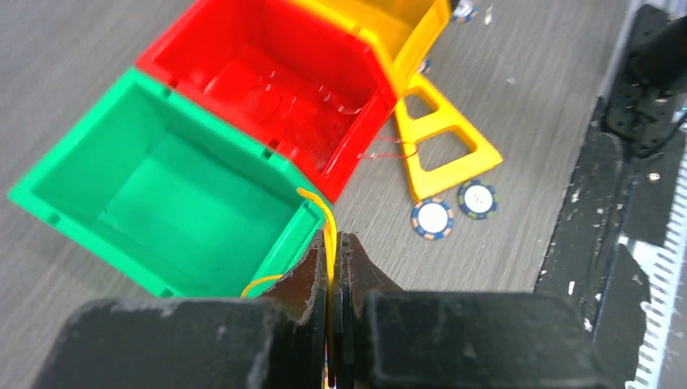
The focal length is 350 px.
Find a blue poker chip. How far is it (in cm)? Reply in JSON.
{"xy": [433, 214], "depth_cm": 33.1}
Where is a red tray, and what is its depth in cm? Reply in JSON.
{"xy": [275, 70], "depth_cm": 35.7}
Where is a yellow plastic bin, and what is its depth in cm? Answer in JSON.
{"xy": [399, 26], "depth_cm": 38.9}
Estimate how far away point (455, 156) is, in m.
0.35
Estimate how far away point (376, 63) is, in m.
0.29
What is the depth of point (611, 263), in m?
0.34
